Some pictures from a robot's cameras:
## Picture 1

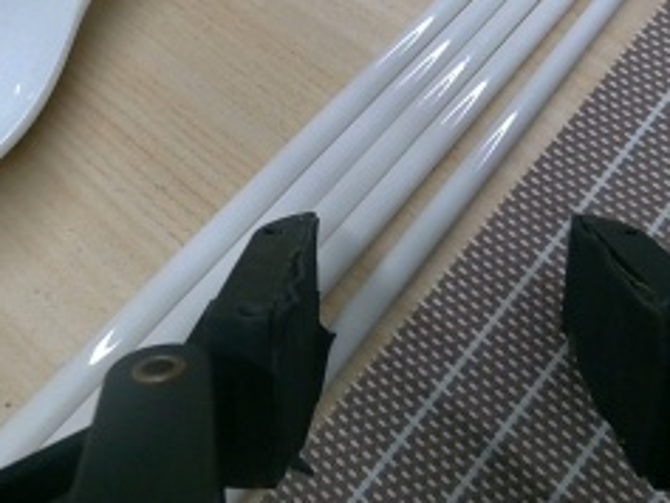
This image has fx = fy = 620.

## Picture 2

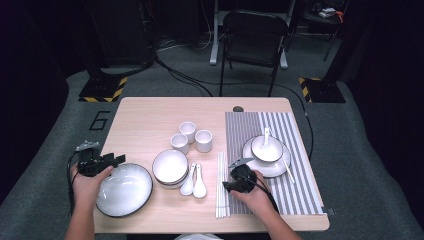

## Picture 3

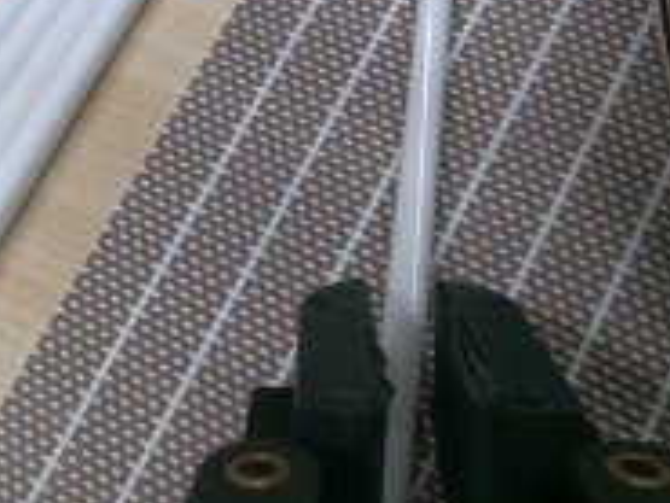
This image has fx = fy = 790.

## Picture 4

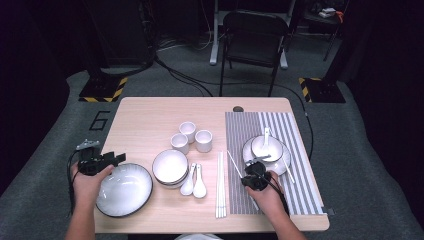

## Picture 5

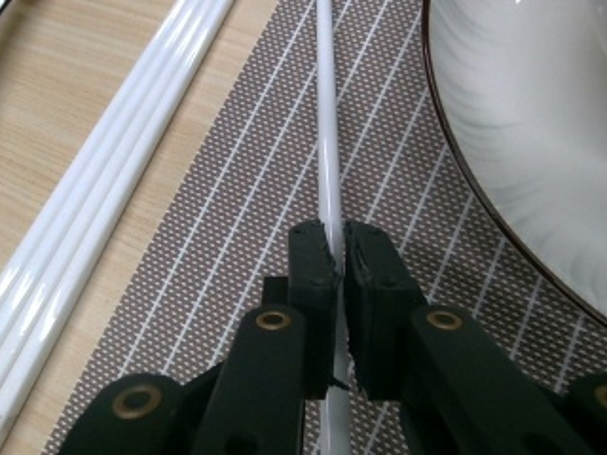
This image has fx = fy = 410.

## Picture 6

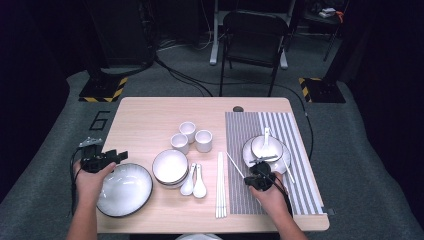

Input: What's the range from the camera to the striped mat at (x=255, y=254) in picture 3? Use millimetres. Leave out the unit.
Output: 124
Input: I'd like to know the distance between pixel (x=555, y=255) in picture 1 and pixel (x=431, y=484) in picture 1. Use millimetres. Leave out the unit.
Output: 46
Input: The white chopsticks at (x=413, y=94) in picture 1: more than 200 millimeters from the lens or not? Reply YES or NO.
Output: NO
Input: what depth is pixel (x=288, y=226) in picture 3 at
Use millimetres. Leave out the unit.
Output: 125
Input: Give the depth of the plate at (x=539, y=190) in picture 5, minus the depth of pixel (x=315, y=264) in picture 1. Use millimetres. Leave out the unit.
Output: 21
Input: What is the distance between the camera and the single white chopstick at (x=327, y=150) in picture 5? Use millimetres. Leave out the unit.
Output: 127
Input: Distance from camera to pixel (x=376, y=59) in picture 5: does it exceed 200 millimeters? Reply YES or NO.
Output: NO
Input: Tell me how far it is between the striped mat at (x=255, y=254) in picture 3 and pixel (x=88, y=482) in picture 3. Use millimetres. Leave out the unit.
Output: 43
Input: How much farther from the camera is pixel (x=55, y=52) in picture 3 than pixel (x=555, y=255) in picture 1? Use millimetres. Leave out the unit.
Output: 25
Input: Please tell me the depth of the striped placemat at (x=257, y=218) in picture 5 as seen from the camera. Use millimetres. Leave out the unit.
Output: 133
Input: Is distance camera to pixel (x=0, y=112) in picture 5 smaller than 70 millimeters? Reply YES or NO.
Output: NO
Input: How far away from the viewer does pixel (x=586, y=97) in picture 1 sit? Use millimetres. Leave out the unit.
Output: 118
